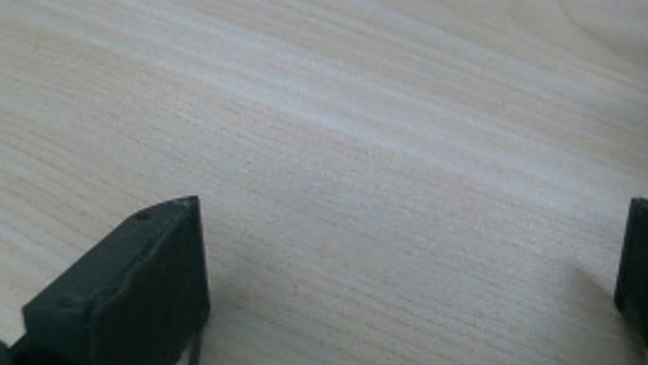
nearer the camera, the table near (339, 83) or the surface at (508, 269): the surface at (508, 269)
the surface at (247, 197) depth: 4.6 in
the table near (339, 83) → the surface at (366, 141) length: 0.7 in
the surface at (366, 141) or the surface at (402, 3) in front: the surface at (366, 141)
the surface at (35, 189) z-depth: 4.8 in
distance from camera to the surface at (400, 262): 4.2 in
